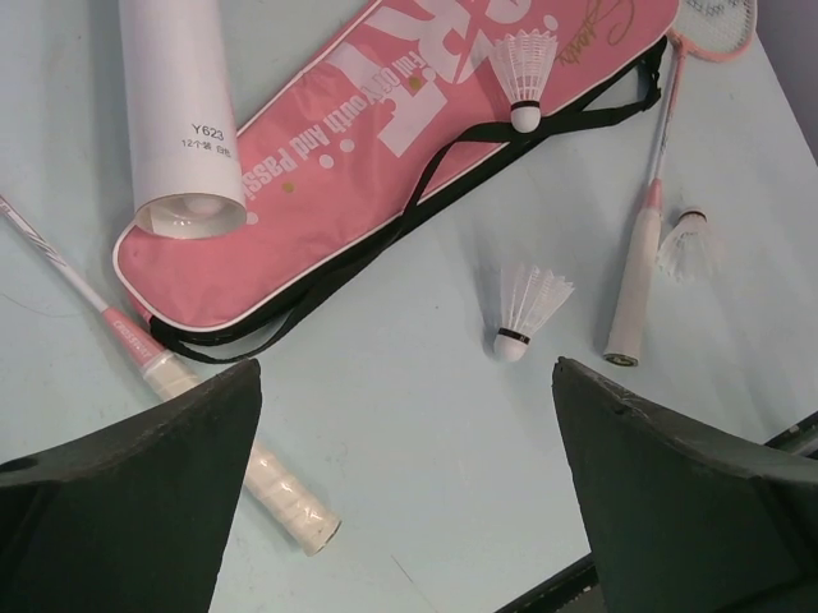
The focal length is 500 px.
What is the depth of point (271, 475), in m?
0.328
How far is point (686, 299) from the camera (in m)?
0.513
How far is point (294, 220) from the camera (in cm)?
37.7
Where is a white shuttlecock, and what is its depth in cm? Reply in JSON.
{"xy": [520, 58], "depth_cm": 44.5}
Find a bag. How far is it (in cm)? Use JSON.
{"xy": [396, 105], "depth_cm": 42.3}
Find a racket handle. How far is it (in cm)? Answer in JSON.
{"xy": [311, 524], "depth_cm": 32.7}
